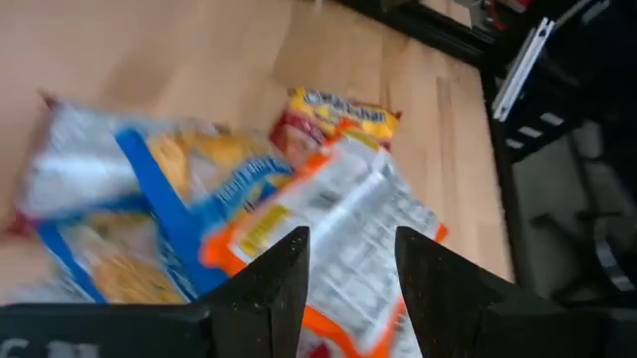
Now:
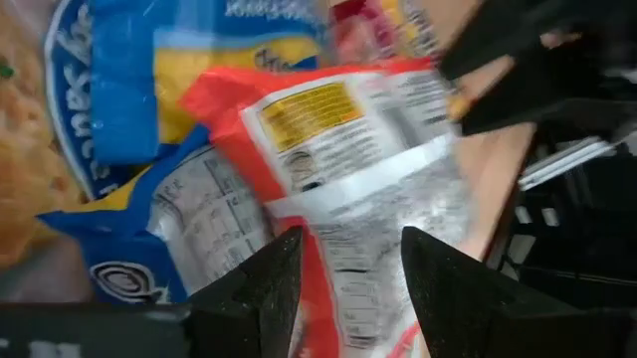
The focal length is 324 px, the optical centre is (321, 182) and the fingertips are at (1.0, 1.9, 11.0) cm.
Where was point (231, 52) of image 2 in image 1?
[233, 215]
